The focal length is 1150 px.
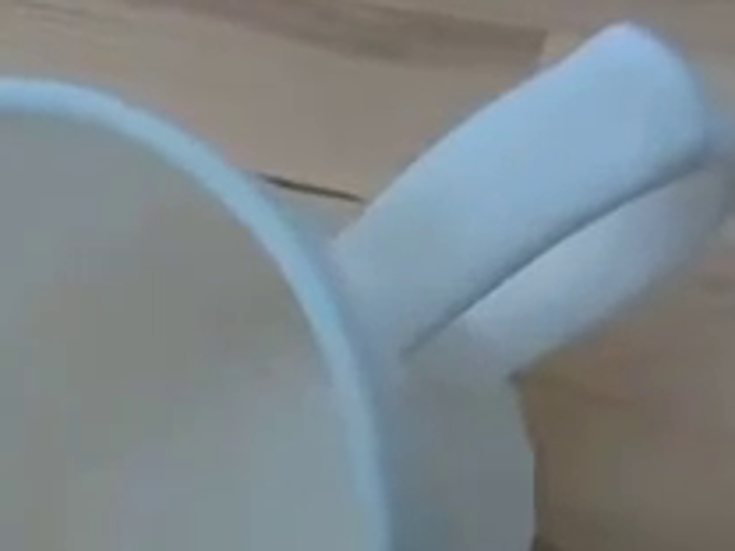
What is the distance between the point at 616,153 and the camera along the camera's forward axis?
0.110m

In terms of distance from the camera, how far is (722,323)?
7.20 inches

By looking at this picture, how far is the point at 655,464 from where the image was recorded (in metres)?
0.182

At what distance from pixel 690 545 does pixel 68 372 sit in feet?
0.316

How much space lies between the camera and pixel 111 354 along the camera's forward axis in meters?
0.166

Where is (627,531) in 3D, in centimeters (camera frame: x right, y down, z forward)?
(3.9, 3.9, 18.2)

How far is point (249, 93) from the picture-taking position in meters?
0.210

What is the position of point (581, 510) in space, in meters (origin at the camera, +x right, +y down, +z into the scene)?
(0.032, 0.037, 0.184)

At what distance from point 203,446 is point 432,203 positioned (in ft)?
0.273

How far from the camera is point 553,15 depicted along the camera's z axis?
19.6 cm

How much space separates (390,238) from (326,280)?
0.011m

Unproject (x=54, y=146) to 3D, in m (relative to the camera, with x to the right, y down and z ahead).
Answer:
(-0.035, -0.015, 0.128)

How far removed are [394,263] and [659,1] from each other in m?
0.098

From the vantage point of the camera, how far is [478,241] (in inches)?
4.36

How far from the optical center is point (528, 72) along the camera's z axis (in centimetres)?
19.6

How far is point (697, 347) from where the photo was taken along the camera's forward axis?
183mm
